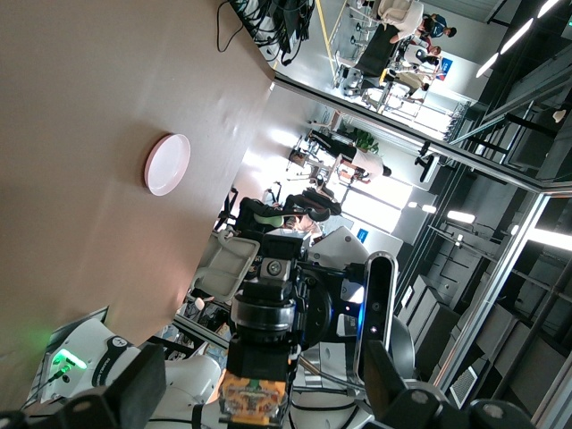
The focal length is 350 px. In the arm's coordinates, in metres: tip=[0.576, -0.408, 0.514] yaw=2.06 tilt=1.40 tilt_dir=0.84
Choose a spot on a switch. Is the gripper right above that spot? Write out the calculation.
Switch: at (254, 397)
Where the gripper would land: left of the picture
Error right in the picture ~ -0.044 m (as if seen from straight overhead; perspective puts the point's pixel right of the landing spot)
Error up in the picture ~ -0.115 m
Picture right, in the arm's axes = (cos(yaw), sin(yaw)) = (cos(2.06), sin(2.06)) = (-0.470, 0.883)
Picture up, in the arm's axes = (-sin(yaw), cos(yaw)) = (-0.883, -0.470)
Move = error right * picture right + error up * picture up = -0.044 * (-0.470, 0.883) + (-0.115) * (-0.883, -0.470) = (0.122, 0.015) m
New position = tip + move = (0.576, -0.408) + (0.122, 0.015) = (0.698, -0.393) m
Length of the move = sqrt(0.122**2 + 0.015**2) = 0.123 m
Lined up (within 0.02 m)? 0.123 >= 0.02, so no
